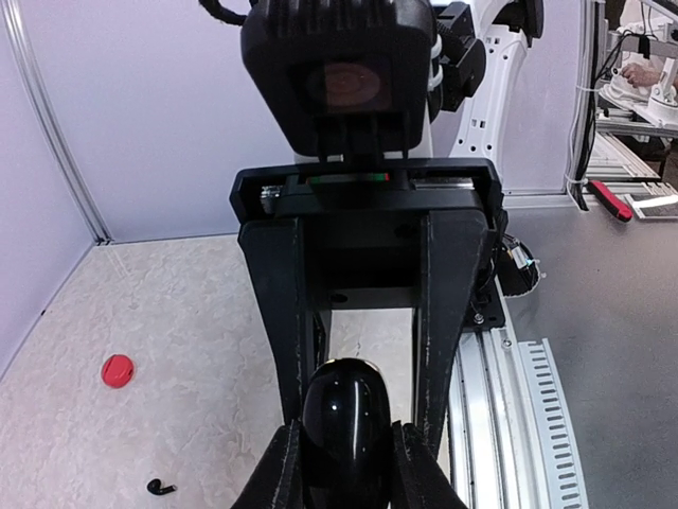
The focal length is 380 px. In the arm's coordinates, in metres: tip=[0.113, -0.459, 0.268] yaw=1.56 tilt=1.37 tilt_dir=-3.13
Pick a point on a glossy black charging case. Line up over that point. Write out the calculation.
Glossy black charging case: pixel (344, 419)
Spot straight below the gripper: (344, 440)
Error right in the image ≈ 0.004 m
Error up in the image ≈ -0.005 m, after correcting for the viewing angle (in raw pixels, the point is above the landing spot)
Image right, in the arm's axes = (cos(yaw), sin(yaw)) = (cos(1.56), sin(1.56)) = (0.011, 1.000)
Image up, in the arm's axes = (-sin(yaw), cos(yaw)) = (-1.000, 0.011)
Move = error right × image right + error up × image up = 0.004 × (0.011, 1.000) + (-0.005) × (-1.000, 0.011) = (0.005, 0.004) m
Target = tip + move = (0.113, -0.459) + (0.005, 0.004) = (0.118, -0.455) m
Distance to move = √(0.005² + 0.004²) = 0.006 m
Already lined up (within 0.02 m)? 0.006 < 0.02, so yes
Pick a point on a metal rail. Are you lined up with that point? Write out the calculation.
Metal rail: pixel (509, 425)
Spot straight below the gripper: (344, 440)
Error right in the image ≈ 0.132 m
Error up in the image ≈ 0.104 m
Image right, in the arm's axes = (cos(yaw), sin(yaw)) = (cos(1.56), sin(1.56)) = (0.011, 1.000)
Image up, in the arm's axes = (-sin(yaw), cos(yaw)) = (-1.000, 0.011)
Move = error right × image right + error up × image up = 0.132 × (0.011, 1.000) + 0.104 × (-1.000, 0.011) = (-0.103, 0.133) m
Target = tip + move = (0.113, -0.459) + (-0.103, 0.133) = (0.010, -0.326) m
Distance to move = √((-0.103)² + 0.133²) = 0.168 m
Lined up (within 0.02 m)? 0.168 ≥ 0.02, so no
